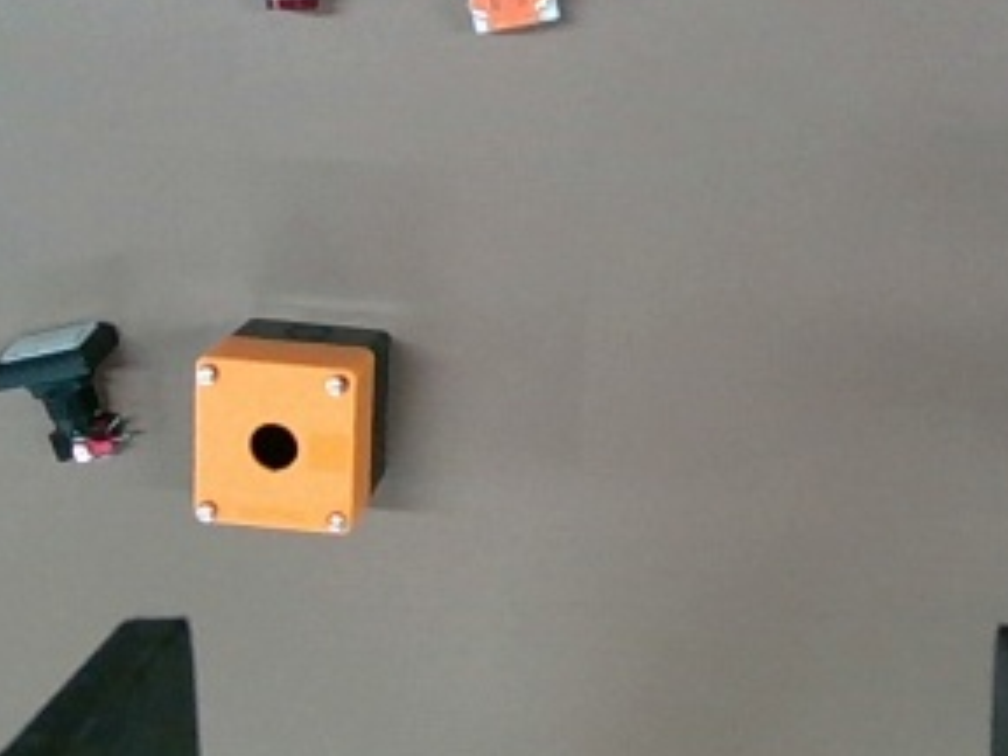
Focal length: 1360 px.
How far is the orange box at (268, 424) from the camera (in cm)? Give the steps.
Real span ≈ 7.9 cm
Edge pixels: (197, 420), (379, 431)
Span in the image = √((379 - 197)² + (431 - 420)²) = 182 px
Distance from the camera = focal length · real span / span in the image = 1360 · 7.9 / 182 = 59.0 cm
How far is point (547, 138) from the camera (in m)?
0.630
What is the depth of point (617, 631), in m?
0.673
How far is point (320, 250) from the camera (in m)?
0.643
